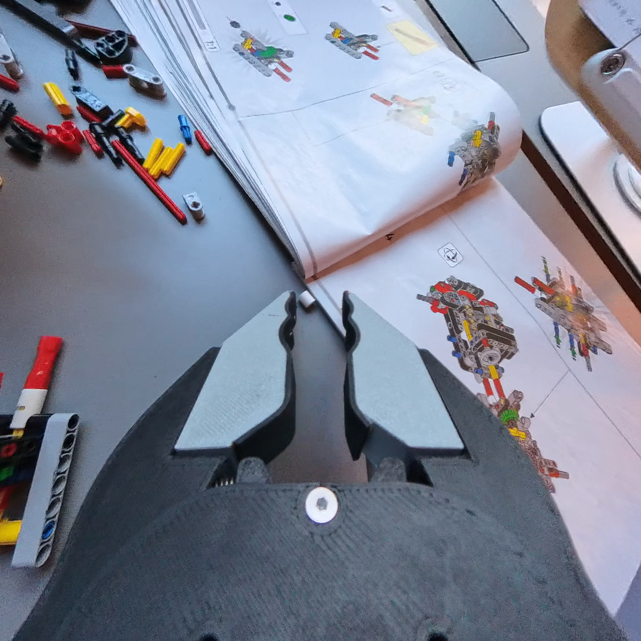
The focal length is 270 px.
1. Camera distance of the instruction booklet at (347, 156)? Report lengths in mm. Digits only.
180
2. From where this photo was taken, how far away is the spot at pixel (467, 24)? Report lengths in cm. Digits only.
28.0
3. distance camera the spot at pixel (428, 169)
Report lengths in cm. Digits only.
17.7
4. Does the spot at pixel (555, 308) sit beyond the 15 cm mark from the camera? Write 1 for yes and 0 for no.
1
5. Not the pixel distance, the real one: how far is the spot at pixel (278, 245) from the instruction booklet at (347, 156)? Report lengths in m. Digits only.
0.077
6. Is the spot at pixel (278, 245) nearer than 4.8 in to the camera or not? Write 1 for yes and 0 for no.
0
